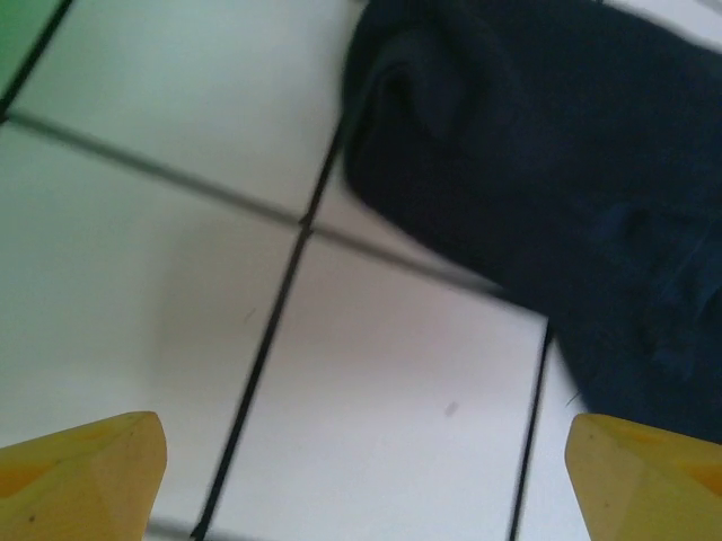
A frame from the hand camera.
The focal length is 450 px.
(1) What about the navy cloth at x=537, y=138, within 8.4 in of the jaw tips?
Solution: Yes.
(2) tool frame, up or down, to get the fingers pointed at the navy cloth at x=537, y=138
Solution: Up.
